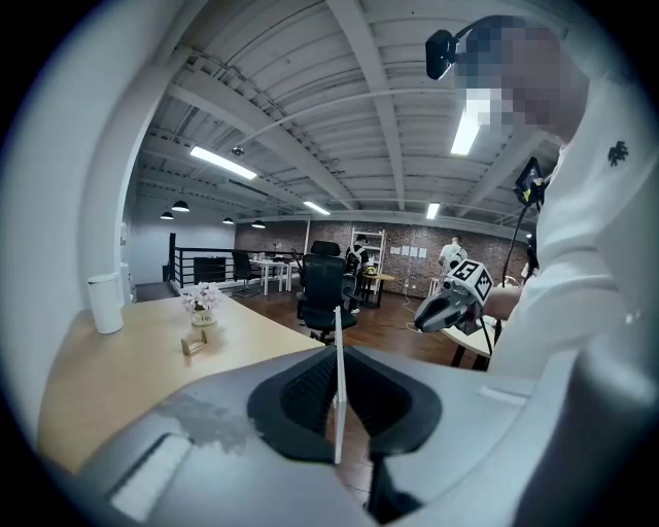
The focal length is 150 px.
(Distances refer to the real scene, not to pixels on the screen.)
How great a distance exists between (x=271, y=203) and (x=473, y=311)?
5842 millimetres

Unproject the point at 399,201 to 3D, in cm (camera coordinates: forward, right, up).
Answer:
(362.7, 167.4, 165.4)

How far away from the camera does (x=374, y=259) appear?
4724 mm

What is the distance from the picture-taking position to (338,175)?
3338 millimetres

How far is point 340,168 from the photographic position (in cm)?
302.3

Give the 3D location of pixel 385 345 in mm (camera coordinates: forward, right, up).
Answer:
(1918, 709, -1079)

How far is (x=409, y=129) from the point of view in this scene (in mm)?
1598

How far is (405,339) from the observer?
2094 mm

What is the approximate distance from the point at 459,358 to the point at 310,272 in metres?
1.740

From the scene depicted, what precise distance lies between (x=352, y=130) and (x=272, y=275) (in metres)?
4.353

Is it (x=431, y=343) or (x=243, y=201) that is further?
(x=243, y=201)

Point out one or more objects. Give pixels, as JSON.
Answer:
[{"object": "card", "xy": [338, 391]}, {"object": "holder", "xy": [193, 346]}]

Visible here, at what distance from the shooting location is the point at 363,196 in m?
4.332

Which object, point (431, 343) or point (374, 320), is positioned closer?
point (431, 343)

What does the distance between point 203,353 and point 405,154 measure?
329.0cm

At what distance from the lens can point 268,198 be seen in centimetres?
463.6

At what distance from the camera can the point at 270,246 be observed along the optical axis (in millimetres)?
5733

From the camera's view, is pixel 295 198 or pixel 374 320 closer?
pixel 374 320
